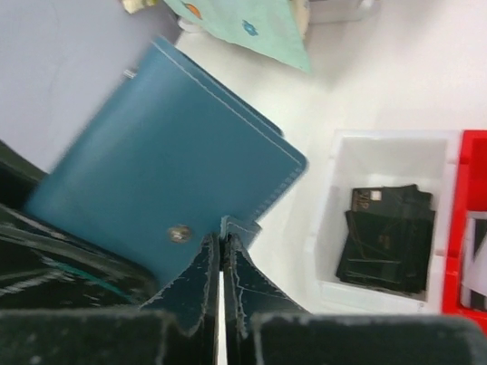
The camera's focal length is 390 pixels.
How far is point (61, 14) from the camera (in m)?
0.615
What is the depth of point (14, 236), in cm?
12.1
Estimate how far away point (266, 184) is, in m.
0.143
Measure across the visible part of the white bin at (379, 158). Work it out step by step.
Physical size ≈ 11.6 cm
Edges: (316, 211), (449, 226)
Apparent size = √((449 - 316)² + (226 - 211)²) = 134 px
